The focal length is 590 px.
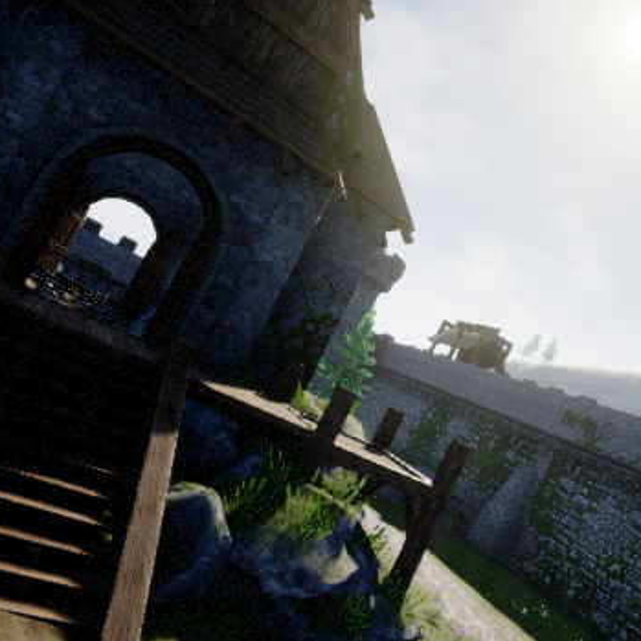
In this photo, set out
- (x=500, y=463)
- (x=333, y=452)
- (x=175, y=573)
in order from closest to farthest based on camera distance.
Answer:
(x=175, y=573) < (x=333, y=452) < (x=500, y=463)

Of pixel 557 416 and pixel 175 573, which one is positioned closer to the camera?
pixel 175 573

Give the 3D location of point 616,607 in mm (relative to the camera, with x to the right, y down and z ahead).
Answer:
(13758, 13278, 25734)

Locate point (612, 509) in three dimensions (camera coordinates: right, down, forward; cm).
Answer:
(1479, 954, 2802)

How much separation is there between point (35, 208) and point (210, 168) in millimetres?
3200

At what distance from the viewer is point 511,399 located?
3725 cm

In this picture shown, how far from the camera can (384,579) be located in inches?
447

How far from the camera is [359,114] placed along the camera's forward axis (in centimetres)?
1328

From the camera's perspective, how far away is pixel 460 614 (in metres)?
18.8

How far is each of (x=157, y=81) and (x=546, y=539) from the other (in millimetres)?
29479

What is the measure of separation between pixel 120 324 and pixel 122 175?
5.50 m

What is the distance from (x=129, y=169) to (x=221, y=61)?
11.8 m

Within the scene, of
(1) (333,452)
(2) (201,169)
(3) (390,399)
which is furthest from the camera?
(3) (390,399)

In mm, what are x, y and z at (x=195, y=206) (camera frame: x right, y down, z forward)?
(-4684, -4430, 23626)

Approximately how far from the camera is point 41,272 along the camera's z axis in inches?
868

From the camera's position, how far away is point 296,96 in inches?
503

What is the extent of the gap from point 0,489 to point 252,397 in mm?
5464

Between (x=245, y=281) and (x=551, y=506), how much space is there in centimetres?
2603

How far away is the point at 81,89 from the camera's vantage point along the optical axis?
11.5 meters

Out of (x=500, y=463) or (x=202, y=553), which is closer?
(x=202, y=553)

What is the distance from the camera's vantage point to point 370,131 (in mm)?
17603

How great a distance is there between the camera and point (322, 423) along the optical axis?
11062 millimetres

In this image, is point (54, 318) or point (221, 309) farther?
point (221, 309)
